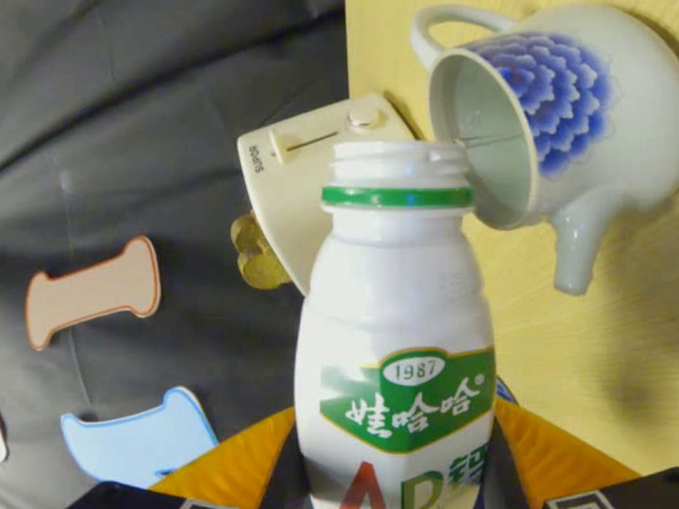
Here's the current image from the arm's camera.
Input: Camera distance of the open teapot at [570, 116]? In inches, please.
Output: 2.2
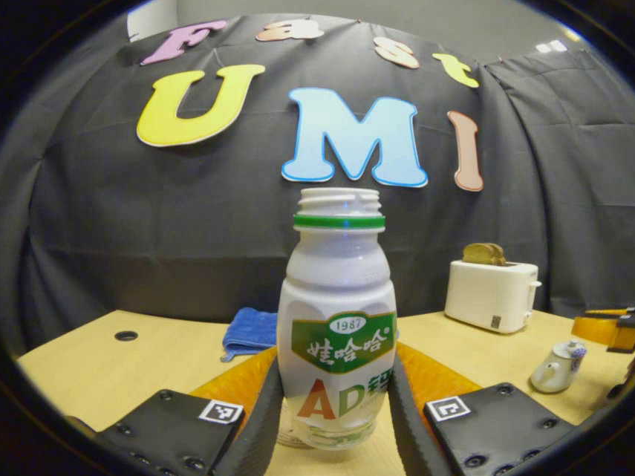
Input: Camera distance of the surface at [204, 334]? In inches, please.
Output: 15.2
